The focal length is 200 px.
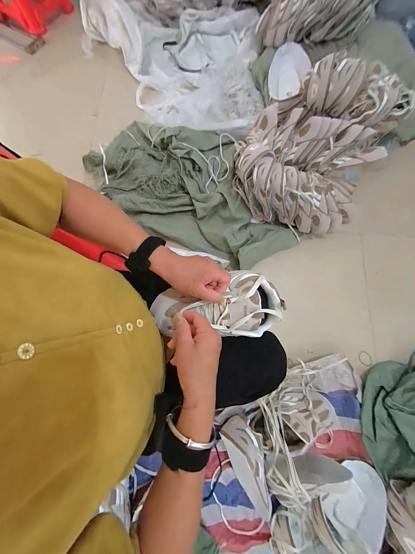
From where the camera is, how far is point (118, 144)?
885mm

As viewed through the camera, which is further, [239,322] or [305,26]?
[305,26]

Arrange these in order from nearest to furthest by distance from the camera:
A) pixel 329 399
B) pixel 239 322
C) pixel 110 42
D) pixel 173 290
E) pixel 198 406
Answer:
pixel 198 406, pixel 239 322, pixel 173 290, pixel 329 399, pixel 110 42

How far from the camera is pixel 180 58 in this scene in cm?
104.4

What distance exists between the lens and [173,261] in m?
0.324

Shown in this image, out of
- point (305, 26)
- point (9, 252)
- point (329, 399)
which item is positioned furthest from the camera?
point (305, 26)

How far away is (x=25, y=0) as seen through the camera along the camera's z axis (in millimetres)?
907

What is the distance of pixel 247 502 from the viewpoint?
62.5 centimetres

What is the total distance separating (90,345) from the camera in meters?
0.216

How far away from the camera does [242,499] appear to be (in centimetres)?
62.9

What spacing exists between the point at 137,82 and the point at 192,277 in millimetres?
1208

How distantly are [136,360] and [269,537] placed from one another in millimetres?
749

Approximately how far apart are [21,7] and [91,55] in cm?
31.3

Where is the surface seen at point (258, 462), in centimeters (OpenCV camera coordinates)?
(13.4, 49.1, 53.9)

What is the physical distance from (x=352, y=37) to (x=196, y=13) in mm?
753

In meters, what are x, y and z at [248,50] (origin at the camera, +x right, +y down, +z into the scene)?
(0.191, -1.064, 0.958)

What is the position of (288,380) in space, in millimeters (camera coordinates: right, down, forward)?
(278, 358, 700)

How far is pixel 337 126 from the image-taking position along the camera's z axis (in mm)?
702

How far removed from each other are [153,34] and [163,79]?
0.834 ft

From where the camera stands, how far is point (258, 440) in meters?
0.575

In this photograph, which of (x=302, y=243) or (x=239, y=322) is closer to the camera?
(x=239, y=322)

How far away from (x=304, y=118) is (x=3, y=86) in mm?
1422

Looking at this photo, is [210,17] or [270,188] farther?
[210,17]
